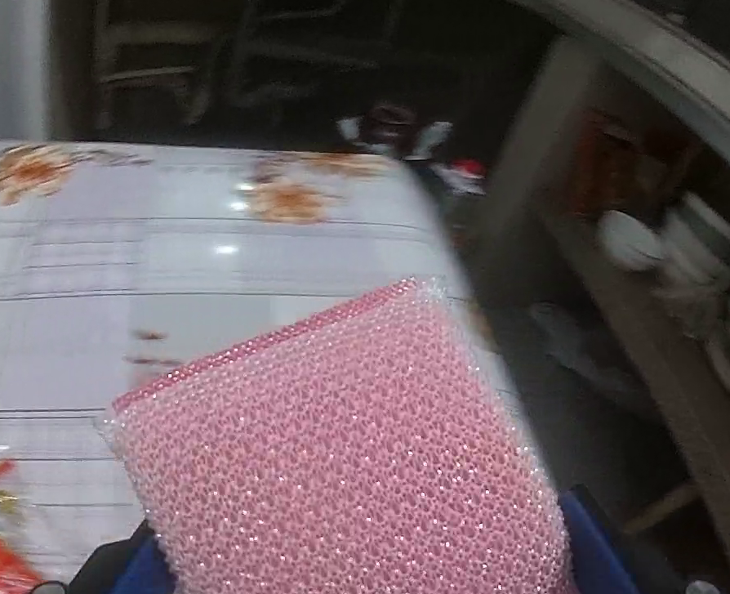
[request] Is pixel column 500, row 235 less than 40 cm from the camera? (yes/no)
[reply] no
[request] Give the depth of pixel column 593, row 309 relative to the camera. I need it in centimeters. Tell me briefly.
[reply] The distance from the camera to pixel column 593, row 309 is 122.3 cm.
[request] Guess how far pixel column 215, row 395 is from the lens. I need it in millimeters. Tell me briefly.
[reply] The camera is separated from pixel column 215, row 395 by 98 mm.
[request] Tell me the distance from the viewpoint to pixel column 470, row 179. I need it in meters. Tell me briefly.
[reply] In camera coordinates, pixel column 470, row 179 has a depth of 0.969 m.
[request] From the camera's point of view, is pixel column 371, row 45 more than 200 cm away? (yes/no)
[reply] no
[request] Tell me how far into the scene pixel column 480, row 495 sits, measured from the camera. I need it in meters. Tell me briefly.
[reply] The distance between the lens and pixel column 480, row 495 is 0.096 m.
